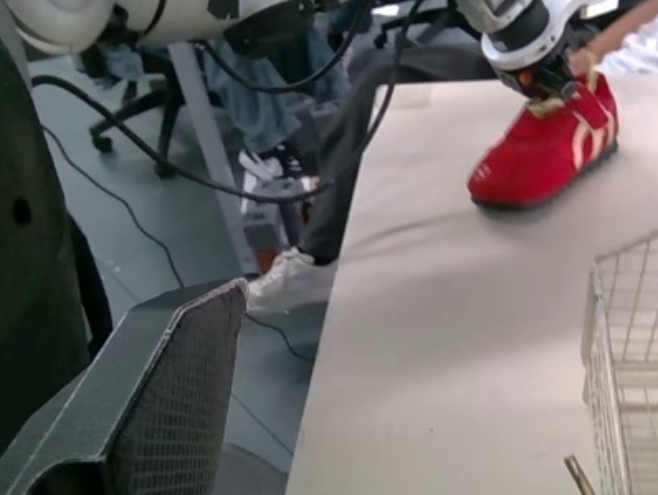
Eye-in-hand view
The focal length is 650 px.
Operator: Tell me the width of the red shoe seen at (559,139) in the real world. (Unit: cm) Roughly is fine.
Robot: 7 centimeters
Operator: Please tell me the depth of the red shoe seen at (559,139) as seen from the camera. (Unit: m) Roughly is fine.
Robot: 0.49 meters
